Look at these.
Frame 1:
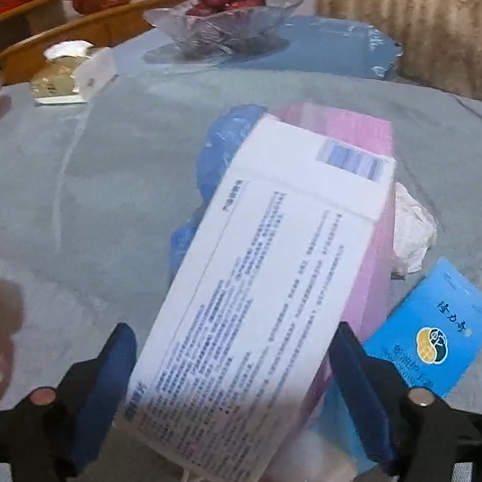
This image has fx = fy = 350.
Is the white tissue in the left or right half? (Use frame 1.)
Right
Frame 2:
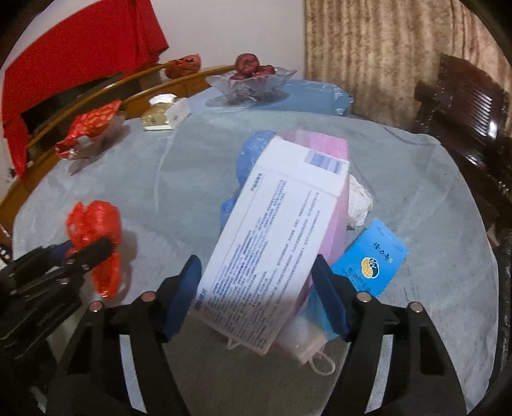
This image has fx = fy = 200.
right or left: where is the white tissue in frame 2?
Right
